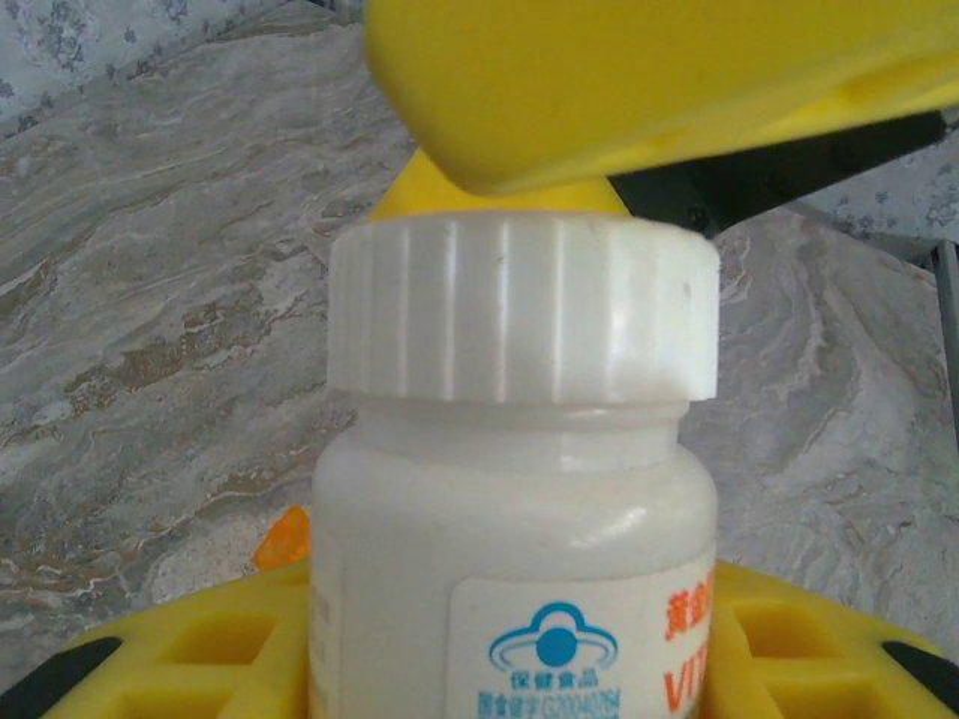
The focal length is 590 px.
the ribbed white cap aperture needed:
0.015 m
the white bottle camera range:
0.046 m
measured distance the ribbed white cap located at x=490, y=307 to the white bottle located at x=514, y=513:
0.016 m
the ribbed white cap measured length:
0.037 m
